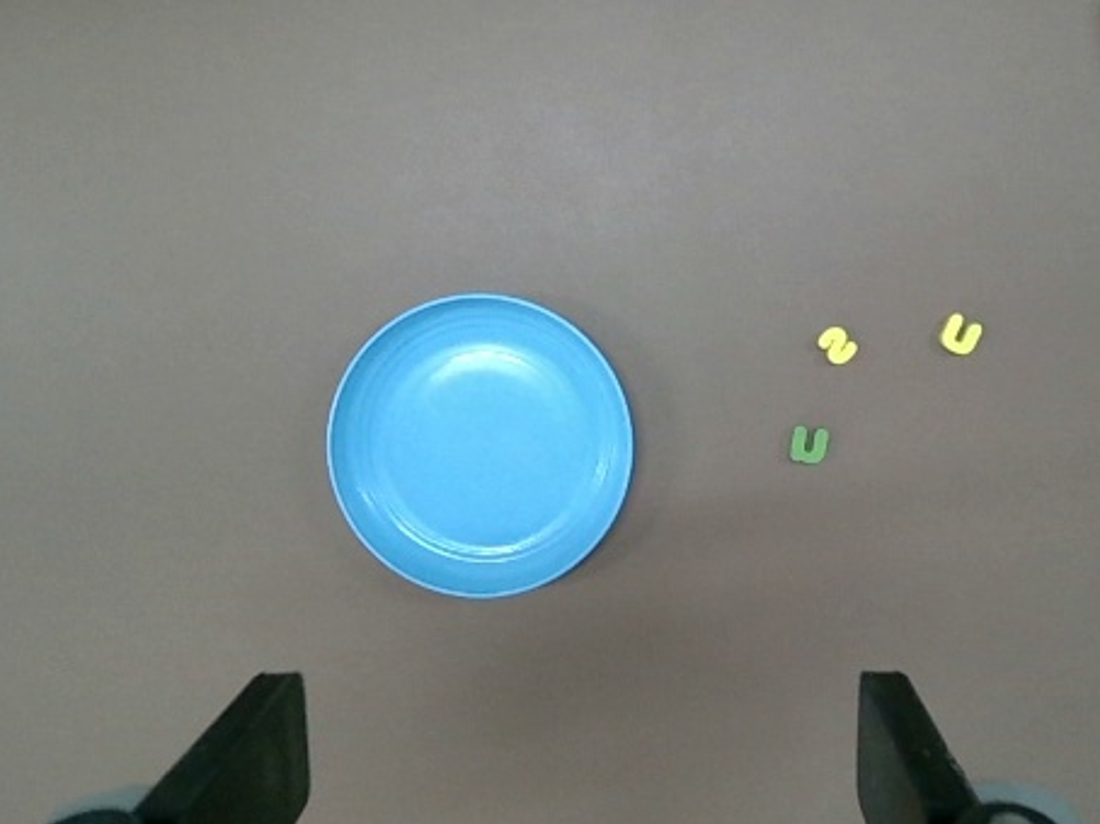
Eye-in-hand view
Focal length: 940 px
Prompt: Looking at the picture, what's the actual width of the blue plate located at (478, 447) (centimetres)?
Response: Around 19.7 centimetres across.

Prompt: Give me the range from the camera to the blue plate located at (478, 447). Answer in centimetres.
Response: 62.6 centimetres or so.

